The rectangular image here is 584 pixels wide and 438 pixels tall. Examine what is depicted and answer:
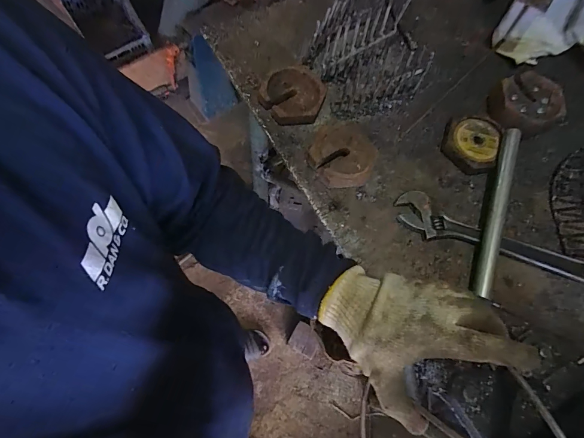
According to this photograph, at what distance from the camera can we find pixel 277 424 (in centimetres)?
116.9

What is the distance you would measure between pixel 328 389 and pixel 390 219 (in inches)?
37.16

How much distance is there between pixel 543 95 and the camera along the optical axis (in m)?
0.553

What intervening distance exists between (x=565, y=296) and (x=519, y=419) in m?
0.206

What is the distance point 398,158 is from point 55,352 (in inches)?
19.60

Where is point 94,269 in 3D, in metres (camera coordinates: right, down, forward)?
(-0.114, 0.029, 0.195)

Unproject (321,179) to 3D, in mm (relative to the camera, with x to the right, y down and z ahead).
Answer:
(45, -59, 505)

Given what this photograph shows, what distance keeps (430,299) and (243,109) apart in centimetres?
147.5

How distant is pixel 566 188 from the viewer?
52.4 centimetres

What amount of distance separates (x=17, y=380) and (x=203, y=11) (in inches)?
56.20

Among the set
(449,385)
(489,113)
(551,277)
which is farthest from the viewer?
(489,113)

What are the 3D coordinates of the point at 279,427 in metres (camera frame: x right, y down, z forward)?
(-0.045, 0.725, 1.167)

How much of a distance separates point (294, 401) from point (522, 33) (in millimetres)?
1225

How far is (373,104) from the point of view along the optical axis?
0.569 meters

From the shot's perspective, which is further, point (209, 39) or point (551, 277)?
point (209, 39)

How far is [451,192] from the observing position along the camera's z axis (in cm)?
52.7

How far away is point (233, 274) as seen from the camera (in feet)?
1.245

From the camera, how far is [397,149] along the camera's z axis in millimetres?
548

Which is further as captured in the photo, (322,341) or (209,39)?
(322,341)

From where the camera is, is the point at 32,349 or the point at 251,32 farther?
the point at 251,32

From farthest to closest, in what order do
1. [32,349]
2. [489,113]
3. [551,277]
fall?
[489,113] > [551,277] > [32,349]

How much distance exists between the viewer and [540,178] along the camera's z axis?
21.47 inches

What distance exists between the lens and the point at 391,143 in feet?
1.811
